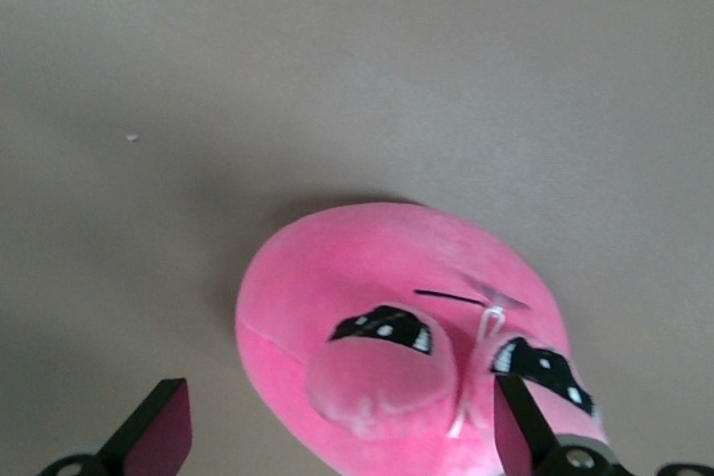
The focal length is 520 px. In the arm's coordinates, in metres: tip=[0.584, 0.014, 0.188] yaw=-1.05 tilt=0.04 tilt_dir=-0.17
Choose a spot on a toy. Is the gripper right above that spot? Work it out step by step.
Toy: pixel (383, 312)
Spot straight below the gripper: (343, 379)
Error right in the image ≈ 0.015 m
Error up in the image ≈ 0.010 m
Image right, in the arm's axes = (cos(yaw), sin(yaw)) = (cos(-1.05), sin(-1.05)) = (0.498, -0.867)
Image up, in the arm's axes = (-sin(yaw), cos(yaw)) = (0.867, 0.498)
Move = error right · image right + error up · image up = 0.015 · (0.498, -0.867) + 0.010 · (0.867, 0.498) = (0.016, -0.008) m
Goal = tip + move = (0.584, 0.014) + (0.016, -0.008) = (0.600, 0.006) m
Distance to move = √(0.016² + (-0.008)²) = 0.018 m
Lined up (within 0.02 m)? 0.018 < 0.02, so yes
